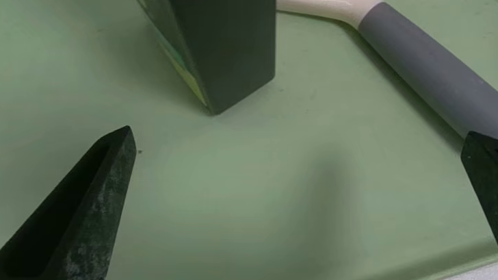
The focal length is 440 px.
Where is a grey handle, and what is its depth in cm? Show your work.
Location: (453, 90)
Edge pixels: (426, 102), (461, 61)
Size in the image = √((461 − 426)² + (102 − 61)²) = 54 px
Actual size ≈ 2.2 cm
Depth = focal length × actual size ÷ size in the image = 440 × 2.2 ÷ 54 = 17.9 cm
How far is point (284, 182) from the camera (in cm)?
19.0
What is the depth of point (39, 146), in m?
0.20
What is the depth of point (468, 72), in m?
0.18
